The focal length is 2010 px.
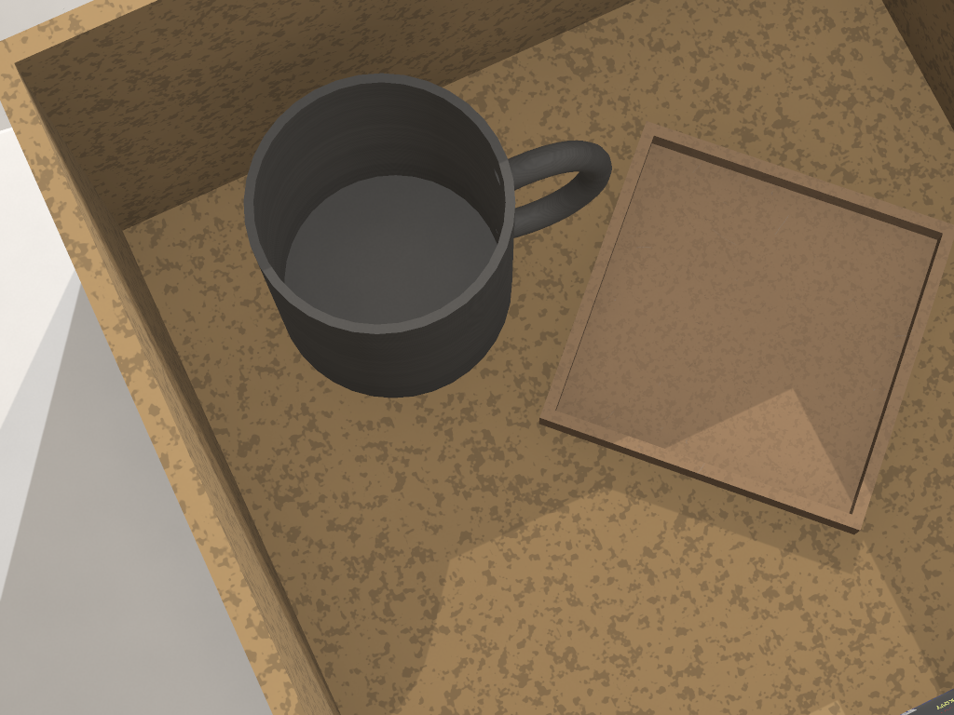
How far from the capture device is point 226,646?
0.688m

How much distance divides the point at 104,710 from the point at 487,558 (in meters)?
0.140

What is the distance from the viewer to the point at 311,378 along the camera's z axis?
0.705m

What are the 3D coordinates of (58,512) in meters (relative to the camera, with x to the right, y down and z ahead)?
(-0.145, 0.054, 0.698)

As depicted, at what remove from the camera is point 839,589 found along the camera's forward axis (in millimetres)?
688

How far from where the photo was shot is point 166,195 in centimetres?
70.3

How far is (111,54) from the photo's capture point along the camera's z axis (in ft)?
1.892

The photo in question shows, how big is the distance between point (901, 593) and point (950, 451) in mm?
53

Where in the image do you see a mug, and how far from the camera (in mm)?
(398, 228), 712 mm

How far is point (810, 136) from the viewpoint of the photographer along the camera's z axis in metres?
0.723

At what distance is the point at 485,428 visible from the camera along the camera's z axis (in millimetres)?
701

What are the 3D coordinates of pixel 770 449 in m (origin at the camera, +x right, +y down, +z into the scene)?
(0.101, 0.032, 0.695)

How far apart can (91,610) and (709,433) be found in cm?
22.1

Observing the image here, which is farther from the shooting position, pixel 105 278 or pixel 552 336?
pixel 552 336

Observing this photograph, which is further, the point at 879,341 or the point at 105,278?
the point at 879,341

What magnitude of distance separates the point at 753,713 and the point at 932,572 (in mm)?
79

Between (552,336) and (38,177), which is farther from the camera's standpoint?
(552,336)

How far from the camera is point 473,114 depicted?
0.621 m
